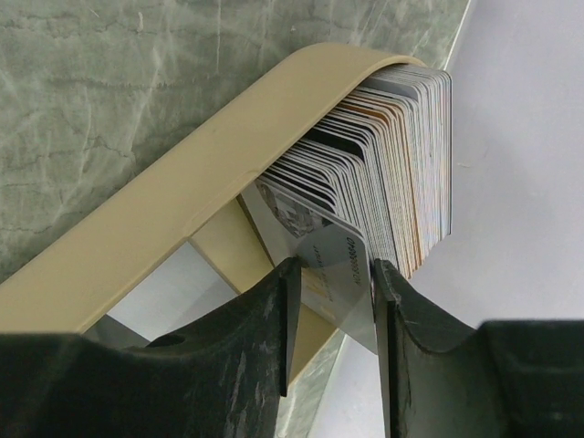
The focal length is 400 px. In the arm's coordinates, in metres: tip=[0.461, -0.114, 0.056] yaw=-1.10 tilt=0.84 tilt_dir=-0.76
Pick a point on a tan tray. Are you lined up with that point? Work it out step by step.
Tan tray: at (174, 207)
Spot straight below the gripper: (261, 215)
Gap right in the image ≈ -0.047 m
Gap up in the image ≈ 0.046 m
Image right, in the arm's axes = (cos(yaw), sin(yaw)) = (cos(-1.10), sin(-1.10)) = (0.454, -0.891)
Image up, in the arm's axes = (-sin(yaw), cos(yaw)) = (0.891, 0.454)
Move = gap right * image right + gap up * image up = -0.047 * (0.454, -0.891) + 0.046 * (0.891, 0.454) = (0.020, 0.063) m
New position = tip + move = (0.461, -0.114) + (0.020, 0.063) = (0.481, -0.051) m
Distance to move = sqrt(0.020^2 + 0.063^2) = 0.066 m
Lined up (within 0.02 m)? 0.066 >= 0.02, so no
